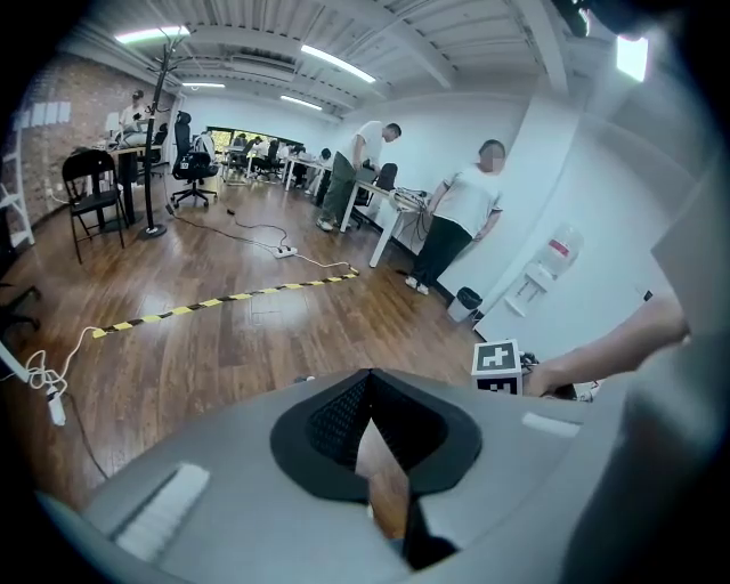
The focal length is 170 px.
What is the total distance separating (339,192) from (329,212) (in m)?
0.318

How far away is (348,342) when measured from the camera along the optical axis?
0.949m

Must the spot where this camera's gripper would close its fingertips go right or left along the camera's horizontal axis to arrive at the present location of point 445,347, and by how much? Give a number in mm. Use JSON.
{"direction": "right", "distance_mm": 600}

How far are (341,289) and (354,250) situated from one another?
32.81 inches

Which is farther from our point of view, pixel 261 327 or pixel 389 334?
pixel 389 334

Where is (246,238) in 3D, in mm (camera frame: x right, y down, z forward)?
(-1102, -453, 1380)

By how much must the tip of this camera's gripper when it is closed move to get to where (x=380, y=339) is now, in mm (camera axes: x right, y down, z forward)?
(82, 272, 946)

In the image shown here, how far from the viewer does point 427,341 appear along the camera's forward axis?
119.9 centimetres

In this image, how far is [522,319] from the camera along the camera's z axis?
1.193 metres

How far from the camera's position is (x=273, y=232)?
1656mm

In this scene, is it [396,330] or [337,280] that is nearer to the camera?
[396,330]

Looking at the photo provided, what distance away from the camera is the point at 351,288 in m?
1.384

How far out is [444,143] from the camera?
1.786m

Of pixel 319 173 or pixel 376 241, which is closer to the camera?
pixel 376 241

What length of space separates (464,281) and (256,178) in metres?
5.239

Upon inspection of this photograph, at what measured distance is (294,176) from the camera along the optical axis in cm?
401.6

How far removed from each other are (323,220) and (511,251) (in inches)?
87.81

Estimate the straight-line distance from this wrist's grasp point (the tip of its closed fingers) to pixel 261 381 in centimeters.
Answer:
75.0

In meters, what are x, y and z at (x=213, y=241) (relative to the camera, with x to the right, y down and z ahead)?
(-1.301, -0.399, 1.164)

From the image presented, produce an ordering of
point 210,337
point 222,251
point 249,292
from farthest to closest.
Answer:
point 222,251
point 249,292
point 210,337

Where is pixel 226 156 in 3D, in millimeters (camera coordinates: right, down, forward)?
(-3431, -3226, 2902)

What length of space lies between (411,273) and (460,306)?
63.6cm

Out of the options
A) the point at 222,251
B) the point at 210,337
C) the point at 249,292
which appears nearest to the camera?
the point at 210,337

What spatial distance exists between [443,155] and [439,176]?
30.8 centimetres

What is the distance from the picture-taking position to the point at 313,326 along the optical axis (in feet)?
3.092

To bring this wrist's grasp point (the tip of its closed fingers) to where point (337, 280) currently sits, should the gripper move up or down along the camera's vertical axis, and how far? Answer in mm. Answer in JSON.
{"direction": "up", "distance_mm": 117}

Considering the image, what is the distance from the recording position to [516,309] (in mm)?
1231
